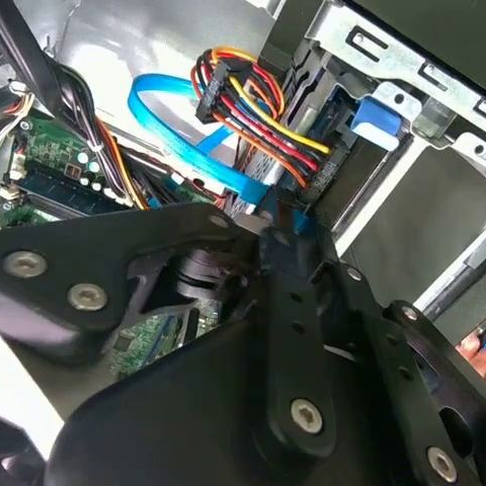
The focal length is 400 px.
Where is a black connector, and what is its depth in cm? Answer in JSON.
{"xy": [238, 68], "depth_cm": 14.0}
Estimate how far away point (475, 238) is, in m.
0.154
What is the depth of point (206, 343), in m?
0.076
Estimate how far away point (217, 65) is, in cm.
14.0
